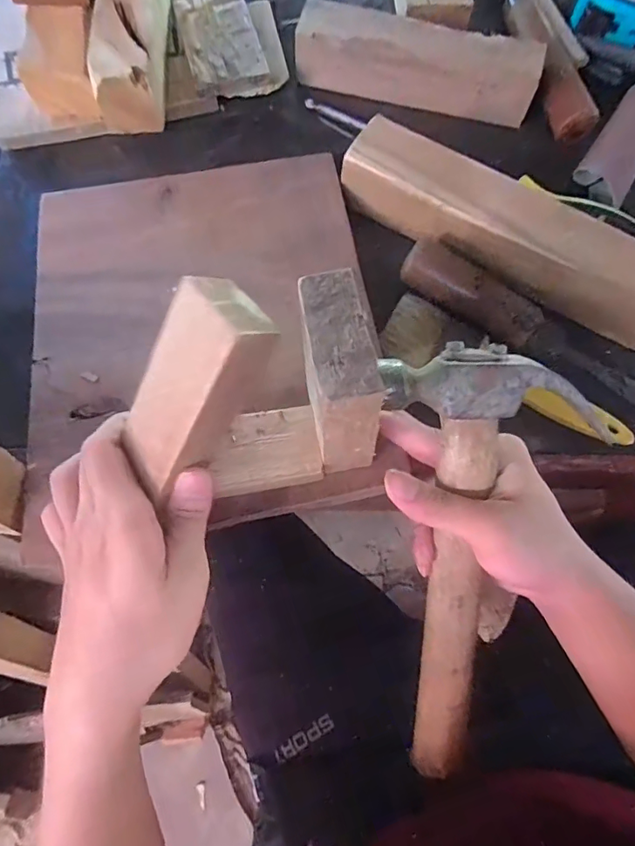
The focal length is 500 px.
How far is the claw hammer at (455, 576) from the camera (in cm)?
28.5
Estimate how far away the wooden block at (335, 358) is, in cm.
25.6
